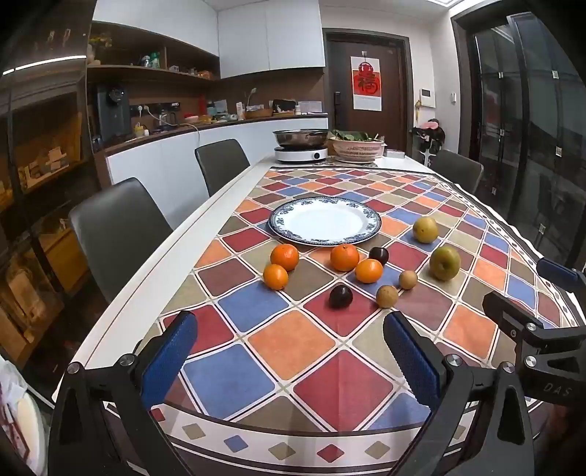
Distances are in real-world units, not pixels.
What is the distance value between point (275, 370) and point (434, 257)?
0.252 m

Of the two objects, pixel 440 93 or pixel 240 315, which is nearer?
pixel 240 315

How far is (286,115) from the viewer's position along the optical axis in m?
1.927

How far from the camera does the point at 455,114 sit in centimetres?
141.9

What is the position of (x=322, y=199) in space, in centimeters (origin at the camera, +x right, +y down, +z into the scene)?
(7.6, -11.6, 51.8)

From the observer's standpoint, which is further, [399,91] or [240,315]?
[399,91]

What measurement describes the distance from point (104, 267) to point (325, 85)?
237.6cm

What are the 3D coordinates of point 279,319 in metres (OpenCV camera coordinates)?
(-0.012, 0.079, 0.247)

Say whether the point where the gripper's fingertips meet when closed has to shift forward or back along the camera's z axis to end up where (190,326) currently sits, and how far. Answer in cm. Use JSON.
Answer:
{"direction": "back", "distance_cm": 3.1}

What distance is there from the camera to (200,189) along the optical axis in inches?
55.13

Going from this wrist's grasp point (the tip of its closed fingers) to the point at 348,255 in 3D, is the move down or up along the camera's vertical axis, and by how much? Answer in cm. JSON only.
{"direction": "up", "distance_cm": 2.6}

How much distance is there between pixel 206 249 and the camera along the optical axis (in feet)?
1.257

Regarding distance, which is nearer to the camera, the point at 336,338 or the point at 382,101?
the point at 336,338

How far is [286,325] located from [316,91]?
7.855ft

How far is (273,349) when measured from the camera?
0.213 metres

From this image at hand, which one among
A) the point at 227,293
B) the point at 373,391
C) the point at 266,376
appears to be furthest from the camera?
the point at 227,293

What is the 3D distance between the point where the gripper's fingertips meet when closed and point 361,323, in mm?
137

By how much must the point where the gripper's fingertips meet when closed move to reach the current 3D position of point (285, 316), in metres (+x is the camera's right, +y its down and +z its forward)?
(-0.006, 0.042, 0.119)

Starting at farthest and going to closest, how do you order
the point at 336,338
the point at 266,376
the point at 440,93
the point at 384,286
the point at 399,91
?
the point at 399,91
the point at 440,93
the point at 384,286
the point at 336,338
the point at 266,376

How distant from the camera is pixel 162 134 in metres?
0.962

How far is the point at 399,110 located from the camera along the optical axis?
6.570 ft

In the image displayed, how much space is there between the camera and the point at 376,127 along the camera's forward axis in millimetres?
2177

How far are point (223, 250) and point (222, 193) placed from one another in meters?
0.337

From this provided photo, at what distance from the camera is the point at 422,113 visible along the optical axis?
1.832 metres

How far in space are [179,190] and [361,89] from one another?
2185mm

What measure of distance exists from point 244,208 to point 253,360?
39.5 cm

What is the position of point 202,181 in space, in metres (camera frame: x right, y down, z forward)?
(-0.600, -0.459, 1.406)
